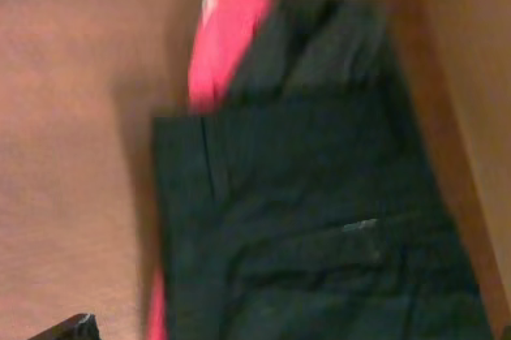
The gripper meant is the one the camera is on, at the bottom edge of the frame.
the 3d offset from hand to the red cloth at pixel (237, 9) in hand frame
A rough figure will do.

Approximately 5 centimetres to the left, 6 centimetres up and 26 centimetres forward.

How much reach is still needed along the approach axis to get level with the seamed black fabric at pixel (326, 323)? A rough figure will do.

About 14 centimetres.

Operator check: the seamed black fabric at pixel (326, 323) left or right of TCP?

The answer is right.

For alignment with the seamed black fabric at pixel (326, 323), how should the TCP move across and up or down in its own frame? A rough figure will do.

Aligning the claw with the seamed black fabric at pixel (326, 323) in gripper coordinates takes 2 centimetres to the right and 13 centimetres down.

